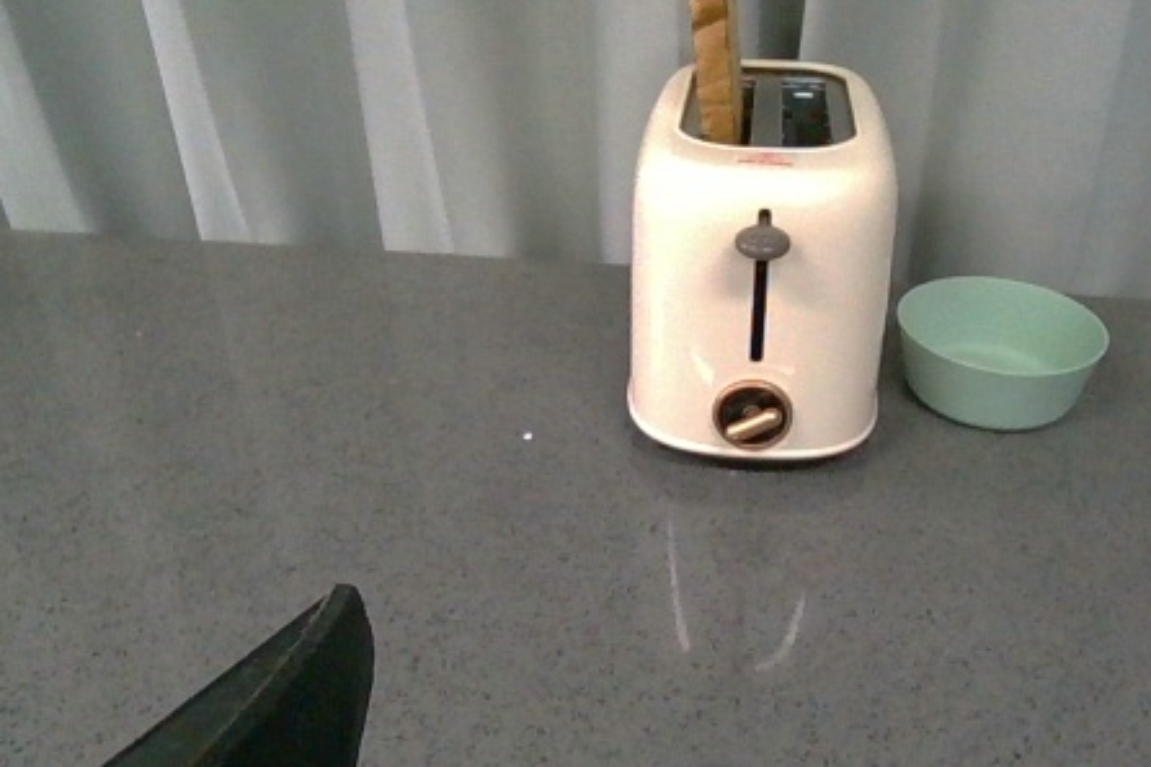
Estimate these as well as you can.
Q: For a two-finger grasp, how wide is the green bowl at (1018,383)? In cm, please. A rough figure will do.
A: 11
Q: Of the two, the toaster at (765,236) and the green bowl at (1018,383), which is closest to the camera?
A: toaster
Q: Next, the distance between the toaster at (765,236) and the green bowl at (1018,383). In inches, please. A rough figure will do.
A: 7
